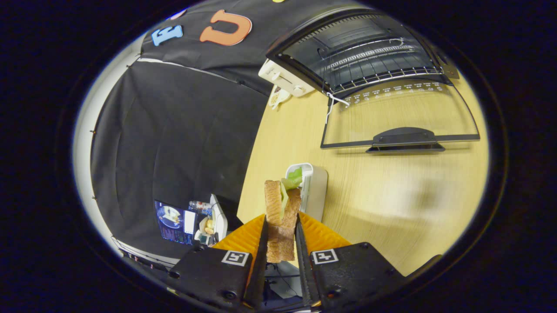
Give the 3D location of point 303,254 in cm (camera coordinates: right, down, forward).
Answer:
(1.4, 7.1, 6.8)

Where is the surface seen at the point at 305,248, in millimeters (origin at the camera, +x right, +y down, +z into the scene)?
(16, 70, 76)

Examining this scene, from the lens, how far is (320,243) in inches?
3.14

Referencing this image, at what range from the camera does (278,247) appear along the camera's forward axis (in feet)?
0.35

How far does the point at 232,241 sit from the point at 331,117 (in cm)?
34.7

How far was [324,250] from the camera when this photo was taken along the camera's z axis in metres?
0.06

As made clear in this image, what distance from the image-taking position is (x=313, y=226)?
0.11 m

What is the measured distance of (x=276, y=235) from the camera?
0.11 meters

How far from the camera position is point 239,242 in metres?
0.08

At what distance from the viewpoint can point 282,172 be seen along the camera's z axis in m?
0.44

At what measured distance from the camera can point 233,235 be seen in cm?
9.2

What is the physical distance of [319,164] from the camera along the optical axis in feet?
1.06

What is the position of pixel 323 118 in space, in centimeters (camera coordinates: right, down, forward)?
(10.9, -12.5, 35.1)
